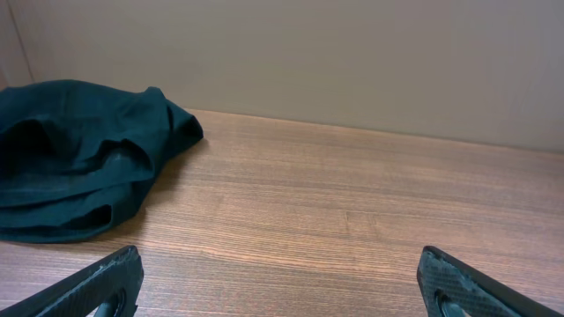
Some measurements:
### How far is the surface at (98, 269) from me, looking through this camera, in cm? A rough figure will do.
7cm.

### How far is the surface at (230, 179) from me, looking through this camera, in cm? A rough figure will do.
41cm.

### How far is the surface at (56, 34) from me, looking through this camera, in cm? A rough figure will do.
56cm.

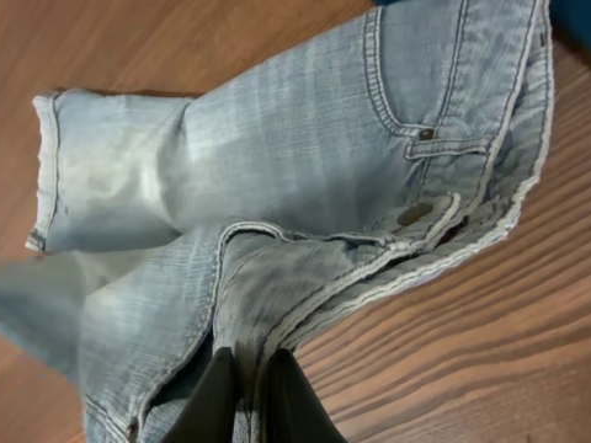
### How far is the surface at (159, 159) from me, looking through this camera, in cm? A rough figure will do.
37cm.

### How far is the surface at (472, 284) from me, looking through this camera, in cm? A rough figure will do.
29cm.

### How far is the surface at (5, 191) from me, looking through this camera, in cm? A rough figure will do.
50cm.

